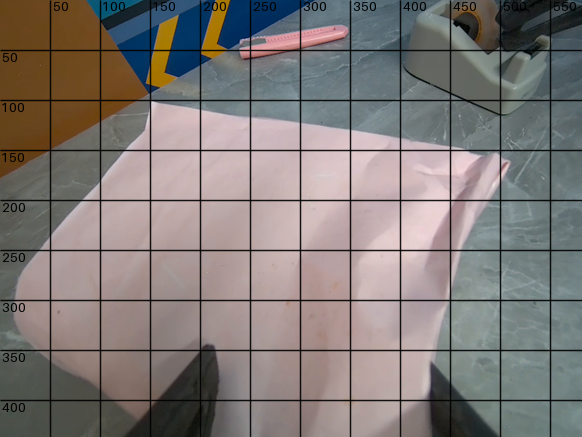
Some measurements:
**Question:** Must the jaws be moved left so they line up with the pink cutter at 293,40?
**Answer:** yep

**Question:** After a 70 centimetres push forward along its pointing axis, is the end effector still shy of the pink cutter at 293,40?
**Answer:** nope

